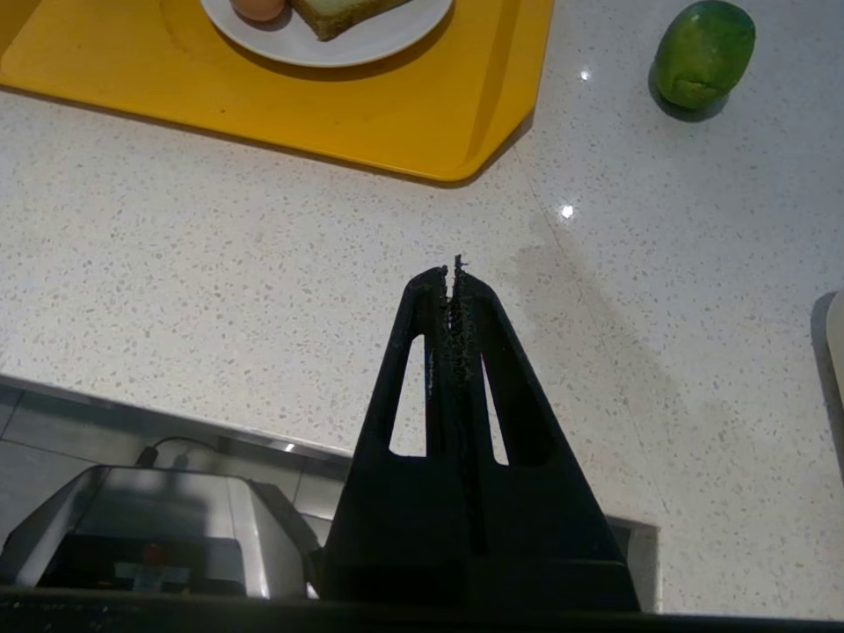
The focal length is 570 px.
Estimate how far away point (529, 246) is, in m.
0.373
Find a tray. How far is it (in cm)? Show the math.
Pixel: (415, 112)
Edge pixels: (22, 90), (536, 90)
Apparent size = 536 − 22 = 514 px
Physical size ≈ 36.3 cm
Depth = focal length × physical size ÷ apparent size = 570 × 36.3 ÷ 514 = 40.3 cm
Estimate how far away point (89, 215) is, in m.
0.372
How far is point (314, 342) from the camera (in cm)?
34.3
